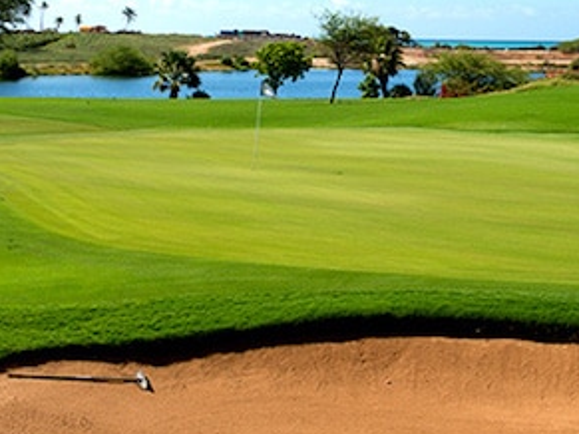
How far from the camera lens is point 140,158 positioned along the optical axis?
31319mm

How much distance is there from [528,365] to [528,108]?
159 feet

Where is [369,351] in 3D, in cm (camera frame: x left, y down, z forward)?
(-107, 178, 1389)

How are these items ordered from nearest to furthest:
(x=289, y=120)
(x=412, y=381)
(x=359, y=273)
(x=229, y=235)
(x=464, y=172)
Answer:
(x=412, y=381), (x=359, y=273), (x=229, y=235), (x=464, y=172), (x=289, y=120)

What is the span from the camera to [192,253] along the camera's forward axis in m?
18.1

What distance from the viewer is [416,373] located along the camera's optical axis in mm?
13601

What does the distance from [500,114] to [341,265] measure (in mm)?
43472

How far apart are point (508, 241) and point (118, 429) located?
931 centimetres

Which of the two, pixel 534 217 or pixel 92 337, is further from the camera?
pixel 534 217

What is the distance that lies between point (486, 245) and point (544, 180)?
961 cm

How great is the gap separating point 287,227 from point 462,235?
3.40 meters

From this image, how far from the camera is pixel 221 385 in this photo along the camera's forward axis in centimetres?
1355

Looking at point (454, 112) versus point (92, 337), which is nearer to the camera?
point (92, 337)

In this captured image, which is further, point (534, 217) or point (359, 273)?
point (534, 217)

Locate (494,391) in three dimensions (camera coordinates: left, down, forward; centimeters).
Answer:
(-263, 222, 1326)

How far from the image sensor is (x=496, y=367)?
1347 centimetres

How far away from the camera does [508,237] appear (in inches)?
769

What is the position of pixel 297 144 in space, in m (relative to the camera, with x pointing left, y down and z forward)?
(-0.33, -2.63, 37.73)

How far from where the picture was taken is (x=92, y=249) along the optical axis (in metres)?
18.5

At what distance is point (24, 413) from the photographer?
493 inches

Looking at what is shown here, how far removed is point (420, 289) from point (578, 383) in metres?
2.75

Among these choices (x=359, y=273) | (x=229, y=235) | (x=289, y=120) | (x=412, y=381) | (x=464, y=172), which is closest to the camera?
(x=412, y=381)

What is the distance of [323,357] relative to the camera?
13.9 metres
